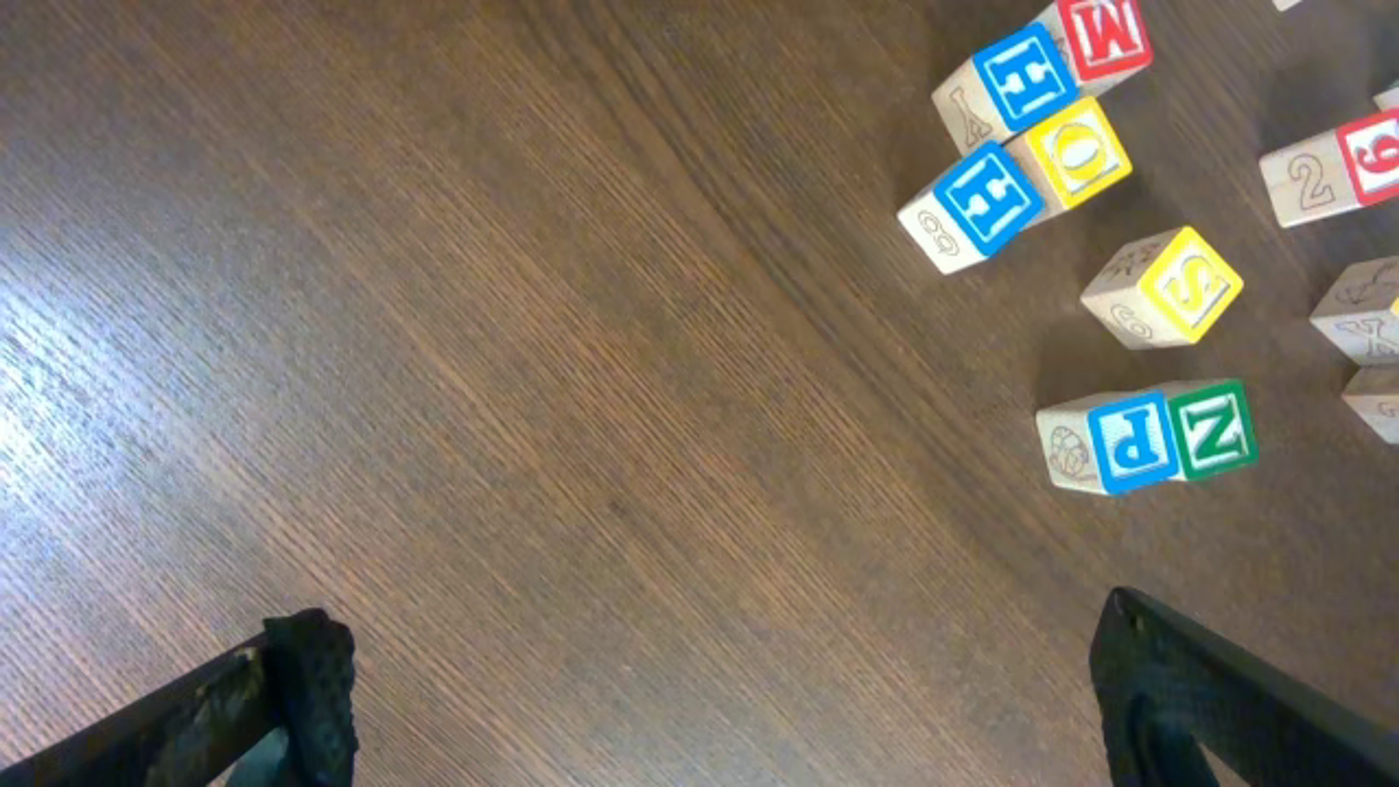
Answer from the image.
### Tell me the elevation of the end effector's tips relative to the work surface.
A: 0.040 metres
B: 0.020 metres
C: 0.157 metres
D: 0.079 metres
C

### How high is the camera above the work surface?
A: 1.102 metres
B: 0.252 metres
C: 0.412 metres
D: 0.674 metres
B

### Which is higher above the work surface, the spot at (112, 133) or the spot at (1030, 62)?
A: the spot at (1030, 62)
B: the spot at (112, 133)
A

